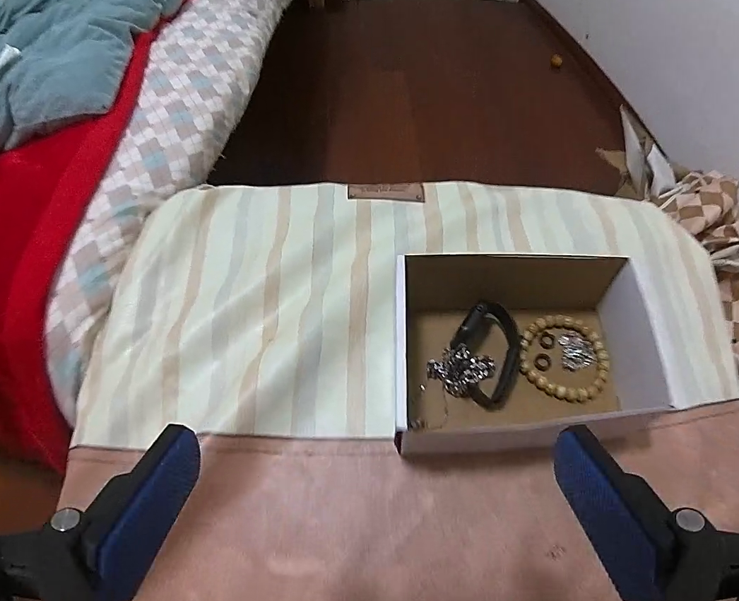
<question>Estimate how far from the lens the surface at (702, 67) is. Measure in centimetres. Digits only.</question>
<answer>74.0</answer>
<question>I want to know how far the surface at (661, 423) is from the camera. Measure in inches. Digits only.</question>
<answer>11.0</answer>
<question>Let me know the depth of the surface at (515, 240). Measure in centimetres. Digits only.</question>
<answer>37.7</answer>
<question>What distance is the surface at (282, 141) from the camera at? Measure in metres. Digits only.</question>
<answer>1.182</answer>
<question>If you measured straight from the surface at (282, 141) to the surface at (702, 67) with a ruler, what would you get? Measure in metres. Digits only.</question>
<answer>1.197</answer>
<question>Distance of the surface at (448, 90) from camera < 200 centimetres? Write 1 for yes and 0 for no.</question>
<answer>1</answer>
